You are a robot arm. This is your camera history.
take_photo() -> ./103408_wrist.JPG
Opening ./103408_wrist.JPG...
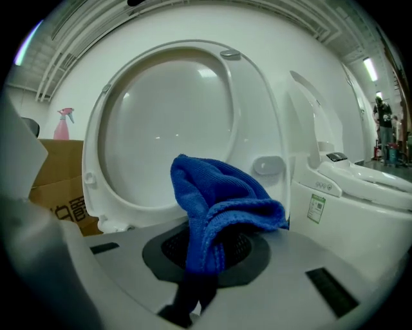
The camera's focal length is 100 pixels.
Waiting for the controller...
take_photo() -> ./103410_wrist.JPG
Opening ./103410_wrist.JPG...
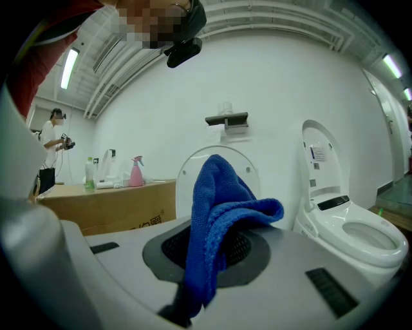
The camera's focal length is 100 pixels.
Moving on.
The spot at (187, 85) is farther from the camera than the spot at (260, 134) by 9.5 in.
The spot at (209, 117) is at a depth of 25.9 in.
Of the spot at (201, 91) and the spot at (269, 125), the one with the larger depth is the spot at (201, 91).
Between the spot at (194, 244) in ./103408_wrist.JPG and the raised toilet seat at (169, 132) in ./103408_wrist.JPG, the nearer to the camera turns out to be the spot at (194, 244) in ./103408_wrist.JPG.
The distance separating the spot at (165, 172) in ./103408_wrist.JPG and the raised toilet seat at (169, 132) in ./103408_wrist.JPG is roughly 2.3 in.
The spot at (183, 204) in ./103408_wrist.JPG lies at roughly 3.4 in from the camera.
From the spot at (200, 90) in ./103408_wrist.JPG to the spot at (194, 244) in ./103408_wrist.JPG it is 7.8 in.
